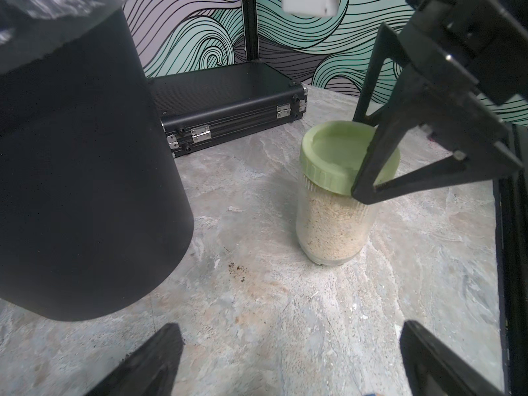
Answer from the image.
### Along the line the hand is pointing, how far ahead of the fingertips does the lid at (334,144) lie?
Approximately 140 mm

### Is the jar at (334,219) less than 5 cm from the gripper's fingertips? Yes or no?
No

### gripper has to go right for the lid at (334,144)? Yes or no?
Yes

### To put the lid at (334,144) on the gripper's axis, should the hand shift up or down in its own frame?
Up

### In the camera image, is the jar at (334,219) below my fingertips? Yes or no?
No

